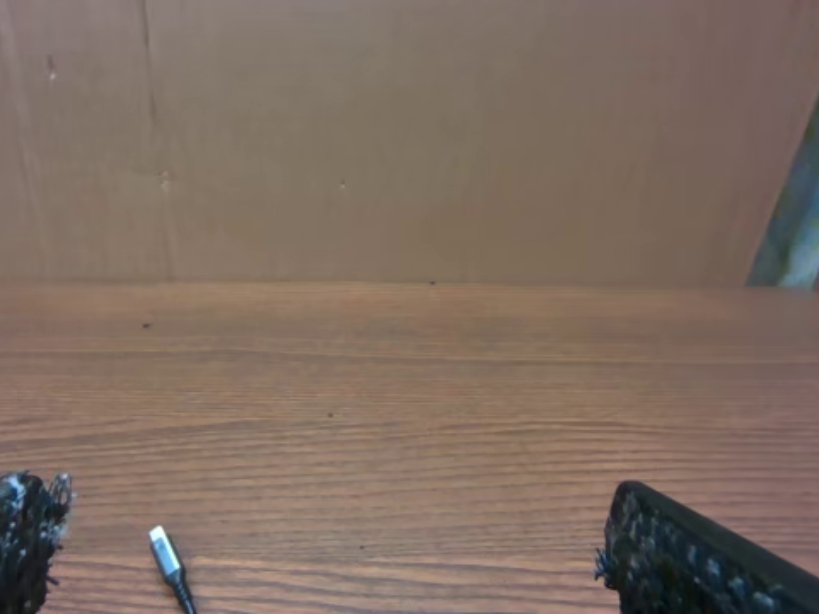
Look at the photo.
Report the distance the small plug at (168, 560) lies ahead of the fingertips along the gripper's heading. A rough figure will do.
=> 14 cm.
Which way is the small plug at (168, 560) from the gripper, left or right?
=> Left.
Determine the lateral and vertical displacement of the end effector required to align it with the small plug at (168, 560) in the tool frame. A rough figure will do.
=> 9 cm to the left and 17 cm down.
